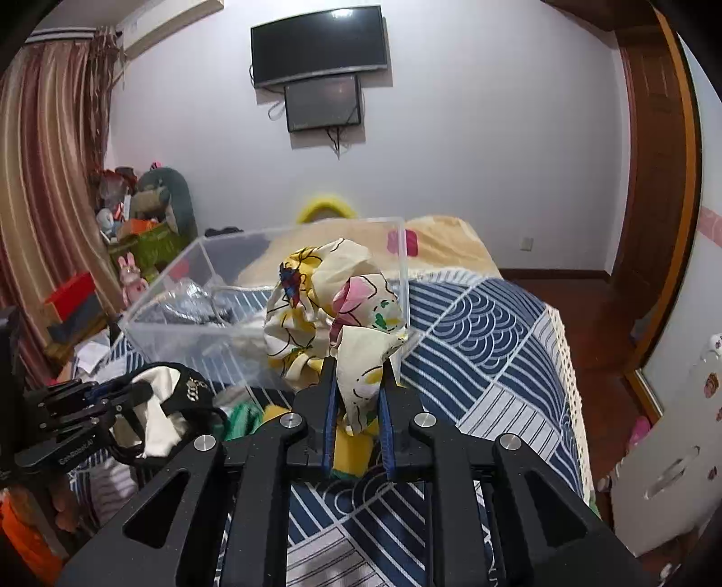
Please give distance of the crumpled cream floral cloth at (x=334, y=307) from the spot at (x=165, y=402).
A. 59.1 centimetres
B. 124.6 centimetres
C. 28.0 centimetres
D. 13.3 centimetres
D. 13.3 centimetres
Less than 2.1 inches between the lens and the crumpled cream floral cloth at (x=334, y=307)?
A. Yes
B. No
B. No
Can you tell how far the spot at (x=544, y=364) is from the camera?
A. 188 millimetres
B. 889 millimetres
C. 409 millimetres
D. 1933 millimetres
A. 188 millimetres
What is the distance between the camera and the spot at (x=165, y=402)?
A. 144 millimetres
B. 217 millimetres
A. 144 millimetres
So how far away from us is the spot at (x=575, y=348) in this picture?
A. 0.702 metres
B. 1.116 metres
B. 1.116 metres
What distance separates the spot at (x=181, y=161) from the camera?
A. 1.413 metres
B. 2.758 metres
A. 1.413 metres
